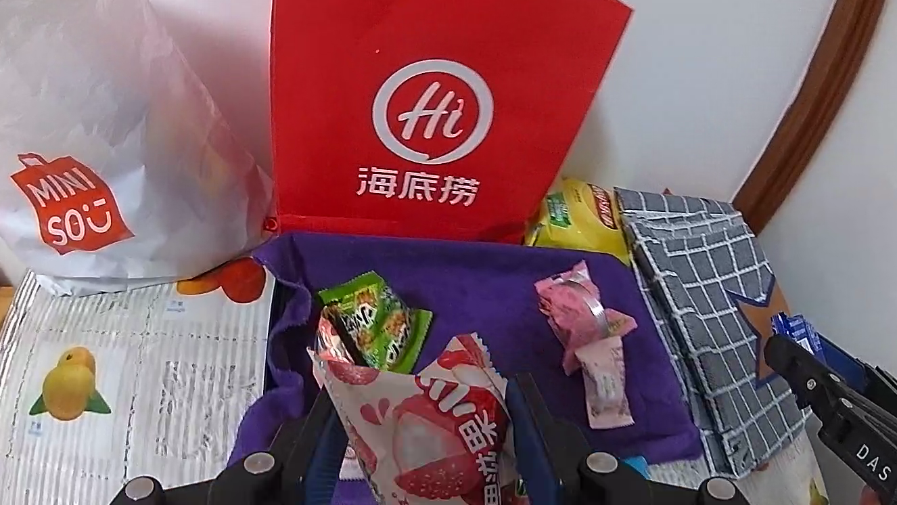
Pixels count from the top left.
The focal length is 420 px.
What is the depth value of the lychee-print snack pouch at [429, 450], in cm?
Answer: 9.7
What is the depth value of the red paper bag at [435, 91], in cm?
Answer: 26.1
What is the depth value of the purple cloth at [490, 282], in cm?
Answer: 38.2
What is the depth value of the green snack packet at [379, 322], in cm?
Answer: 28.6
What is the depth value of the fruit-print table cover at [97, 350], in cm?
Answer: 25.7
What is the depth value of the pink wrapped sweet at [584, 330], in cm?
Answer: 32.8
